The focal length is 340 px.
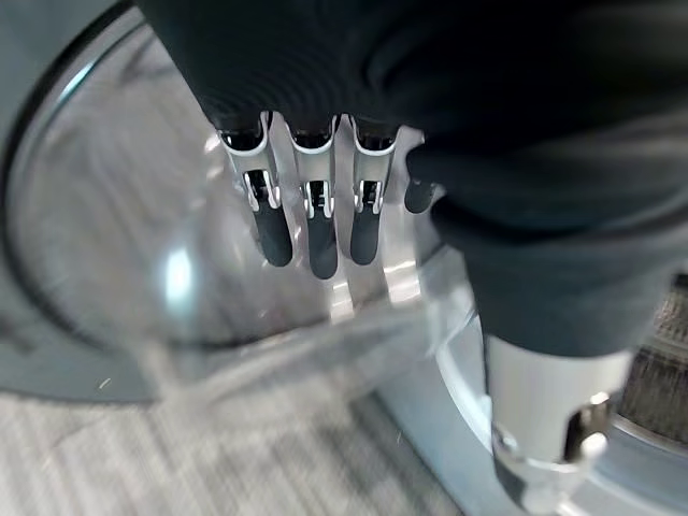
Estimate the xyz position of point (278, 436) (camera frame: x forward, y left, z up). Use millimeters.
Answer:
(529, 113, -252)

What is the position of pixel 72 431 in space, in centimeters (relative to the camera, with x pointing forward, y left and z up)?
(45.4, 37.6, -20.9)

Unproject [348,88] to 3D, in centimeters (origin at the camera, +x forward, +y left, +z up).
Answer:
(6.7, 0.0, 3.7)

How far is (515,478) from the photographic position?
3.28 inches

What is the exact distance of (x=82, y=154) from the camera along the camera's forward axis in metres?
0.222

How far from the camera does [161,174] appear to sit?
0.786 feet

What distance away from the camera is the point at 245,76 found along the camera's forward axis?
7.3 centimetres

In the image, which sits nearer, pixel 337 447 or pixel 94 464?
pixel 94 464

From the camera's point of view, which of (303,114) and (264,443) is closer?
(303,114)

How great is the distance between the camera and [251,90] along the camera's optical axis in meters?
0.078

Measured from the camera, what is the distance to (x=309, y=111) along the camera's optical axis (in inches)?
3.14

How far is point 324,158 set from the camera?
0.139 metres

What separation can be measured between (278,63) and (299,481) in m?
0.559

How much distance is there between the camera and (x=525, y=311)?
62 mm

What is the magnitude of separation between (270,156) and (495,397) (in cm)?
10.9

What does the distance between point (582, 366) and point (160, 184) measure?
0.267 meters

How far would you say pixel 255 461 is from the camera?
19.60 inches

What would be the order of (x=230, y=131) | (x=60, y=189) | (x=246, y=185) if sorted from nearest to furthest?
(x=230, y=131) < (x=246, y=185) < (x=60, y=189)

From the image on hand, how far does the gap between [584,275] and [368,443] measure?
584 mm

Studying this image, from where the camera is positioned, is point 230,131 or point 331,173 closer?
point 230,131

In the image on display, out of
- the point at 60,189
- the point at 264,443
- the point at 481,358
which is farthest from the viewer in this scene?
the point at 264,443

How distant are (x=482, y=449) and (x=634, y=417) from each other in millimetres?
175

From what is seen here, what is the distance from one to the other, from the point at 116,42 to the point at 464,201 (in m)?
0.238
